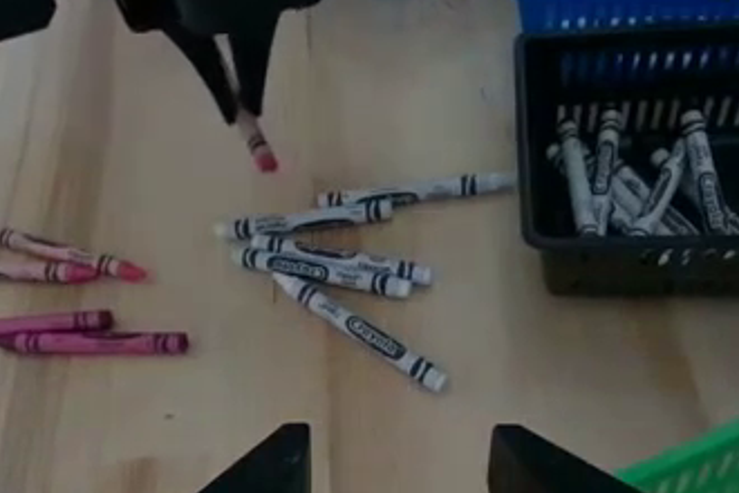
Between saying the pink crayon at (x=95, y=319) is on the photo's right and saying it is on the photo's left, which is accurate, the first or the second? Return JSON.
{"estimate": "the second"}
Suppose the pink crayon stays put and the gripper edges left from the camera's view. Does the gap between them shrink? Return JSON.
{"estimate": "yes"}
